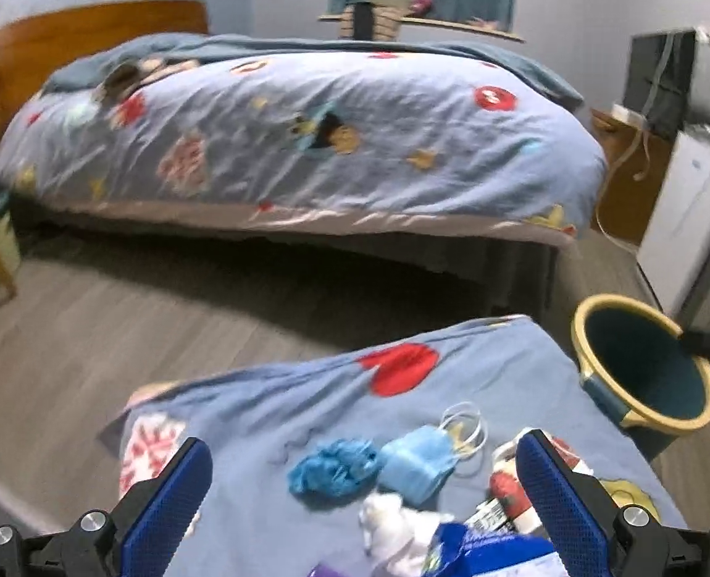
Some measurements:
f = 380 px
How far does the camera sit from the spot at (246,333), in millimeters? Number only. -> 786
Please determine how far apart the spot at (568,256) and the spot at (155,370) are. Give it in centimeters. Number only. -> 127.8
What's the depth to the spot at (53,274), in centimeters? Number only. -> 96.8
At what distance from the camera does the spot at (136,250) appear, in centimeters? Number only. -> 104.9
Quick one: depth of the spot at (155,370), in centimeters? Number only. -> 68.7
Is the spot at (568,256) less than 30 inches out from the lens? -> No.
